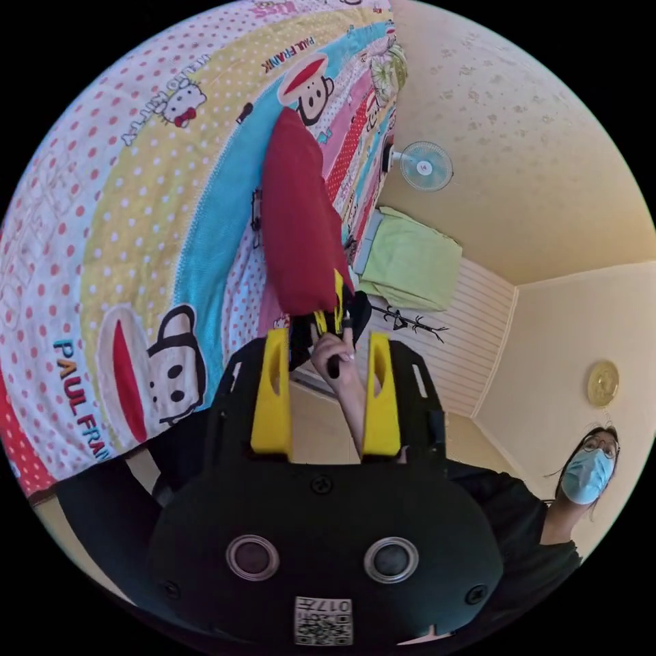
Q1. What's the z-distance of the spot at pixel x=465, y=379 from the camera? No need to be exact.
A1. 2.30 m from the camera.

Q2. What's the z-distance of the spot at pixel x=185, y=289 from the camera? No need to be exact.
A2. 0.17 m from the camera.

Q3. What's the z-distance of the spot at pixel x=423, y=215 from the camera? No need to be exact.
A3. 1.64 m from the camera.

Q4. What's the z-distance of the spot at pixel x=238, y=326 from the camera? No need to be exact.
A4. 0.29 m from the camera.

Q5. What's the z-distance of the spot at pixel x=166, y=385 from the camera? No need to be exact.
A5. 0.16 m from the camera.

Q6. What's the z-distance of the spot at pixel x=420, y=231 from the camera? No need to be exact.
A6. 1.78 m from the camera.

